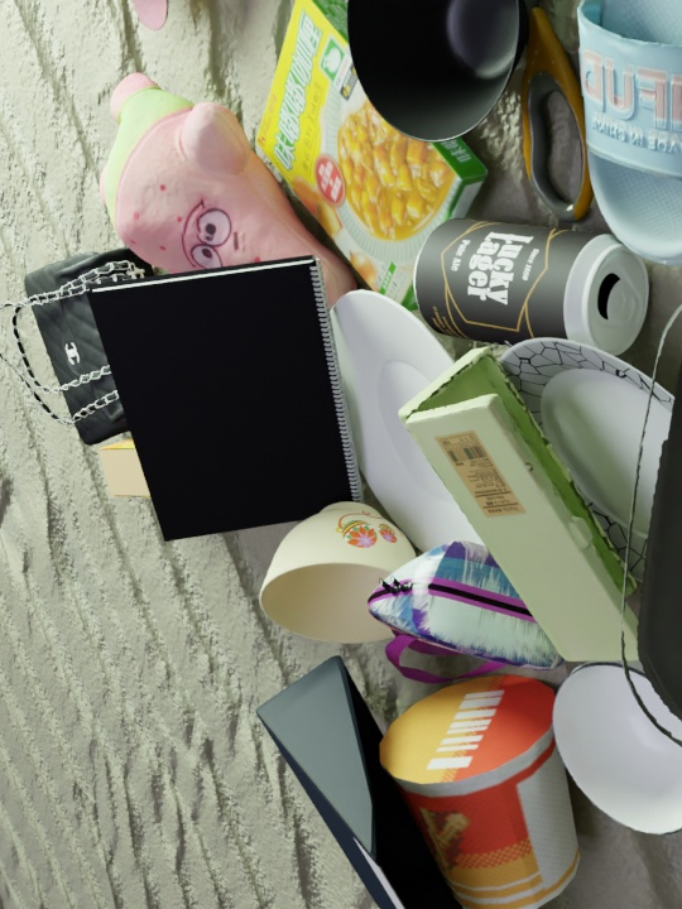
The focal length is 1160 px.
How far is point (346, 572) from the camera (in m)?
0.806
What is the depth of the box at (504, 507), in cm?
67.2
